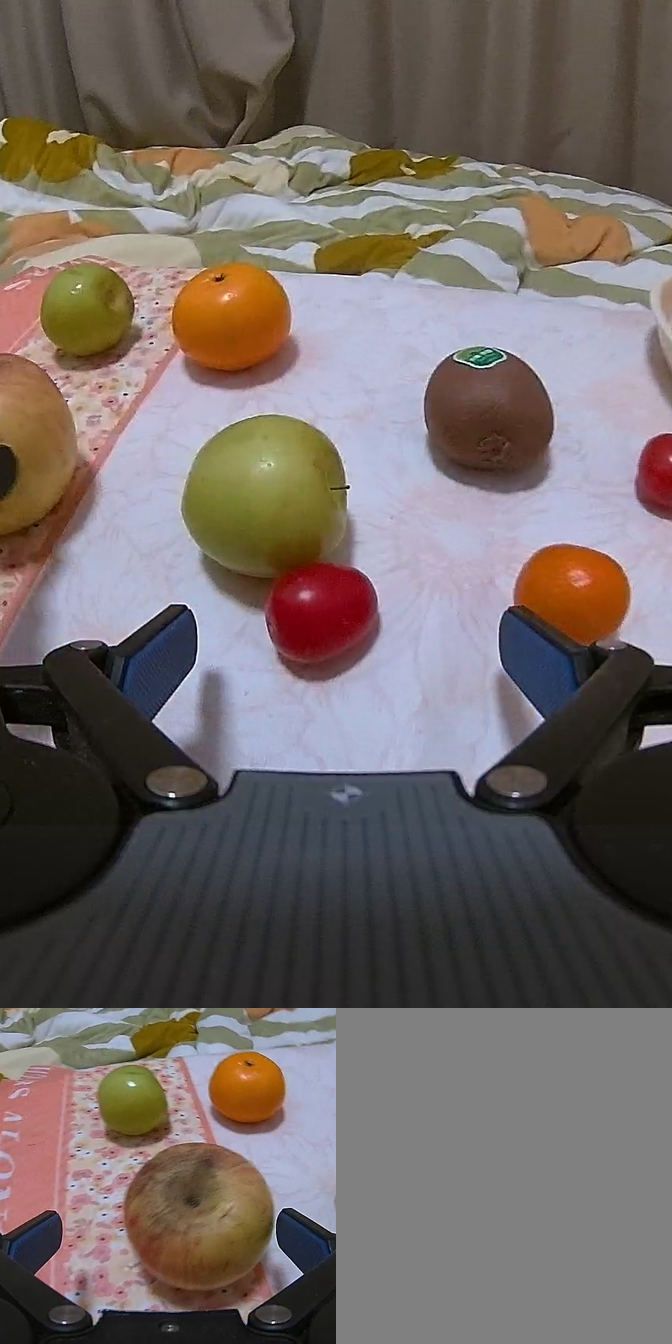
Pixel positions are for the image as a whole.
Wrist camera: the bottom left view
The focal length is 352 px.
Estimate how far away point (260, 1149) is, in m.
0.250
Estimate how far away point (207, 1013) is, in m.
0.780
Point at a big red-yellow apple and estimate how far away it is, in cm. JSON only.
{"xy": [199, 1216], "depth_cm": 14.3}
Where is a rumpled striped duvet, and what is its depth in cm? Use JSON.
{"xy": [124, 1008], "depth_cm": 92.9}
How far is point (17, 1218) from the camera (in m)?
0.209
